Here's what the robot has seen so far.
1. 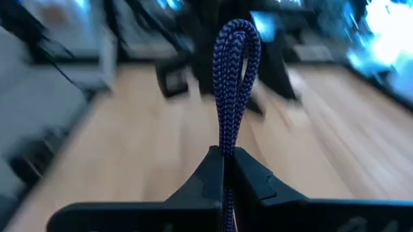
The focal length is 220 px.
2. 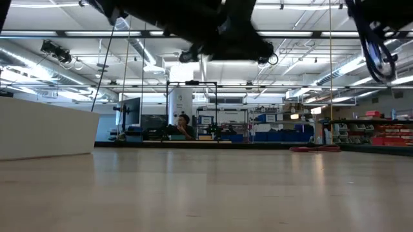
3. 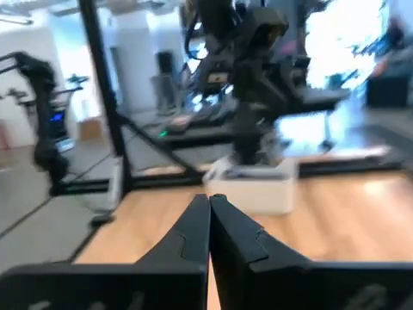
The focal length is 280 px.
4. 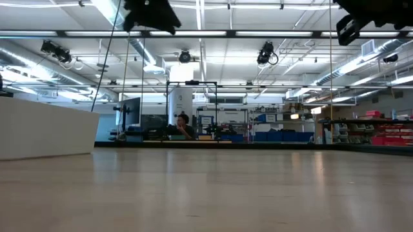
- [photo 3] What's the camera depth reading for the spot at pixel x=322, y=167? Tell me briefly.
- Looks like 77.7 cm.
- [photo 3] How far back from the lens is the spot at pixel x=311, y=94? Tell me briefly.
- Maybe 111.9 cm.
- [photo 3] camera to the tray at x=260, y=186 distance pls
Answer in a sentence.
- I'd estimate 59.2 cm.
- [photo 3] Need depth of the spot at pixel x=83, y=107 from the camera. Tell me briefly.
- About 490.8 cm.
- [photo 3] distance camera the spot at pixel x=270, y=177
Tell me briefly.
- 68.1 cm, roughly.
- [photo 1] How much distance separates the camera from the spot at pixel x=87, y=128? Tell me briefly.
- 41.7 cm.
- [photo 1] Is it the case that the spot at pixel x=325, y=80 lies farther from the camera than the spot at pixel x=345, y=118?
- yes
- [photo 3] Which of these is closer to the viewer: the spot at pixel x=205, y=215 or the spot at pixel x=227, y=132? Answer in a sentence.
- The spot at pixel x=205, y=215 is the nearer one.
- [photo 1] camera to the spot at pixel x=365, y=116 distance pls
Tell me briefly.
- Approximately 49.0 cm.
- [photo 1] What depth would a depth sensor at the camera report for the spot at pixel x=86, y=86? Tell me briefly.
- 56.2 cm or so.
